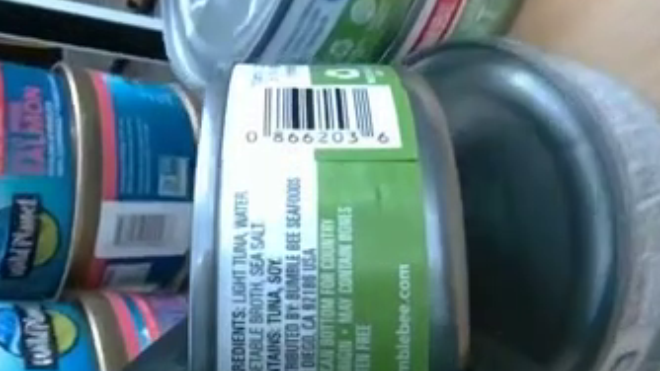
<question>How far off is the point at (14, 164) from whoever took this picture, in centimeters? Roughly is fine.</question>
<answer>18</answer>
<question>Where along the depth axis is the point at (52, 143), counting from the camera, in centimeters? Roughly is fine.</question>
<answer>19</answer>
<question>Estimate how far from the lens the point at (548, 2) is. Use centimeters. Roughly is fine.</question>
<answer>17</answer>
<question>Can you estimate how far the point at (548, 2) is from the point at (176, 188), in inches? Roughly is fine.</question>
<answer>5</answer>
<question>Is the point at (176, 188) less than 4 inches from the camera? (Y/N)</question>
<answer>N</answer>
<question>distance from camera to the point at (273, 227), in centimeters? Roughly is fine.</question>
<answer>8</answer>
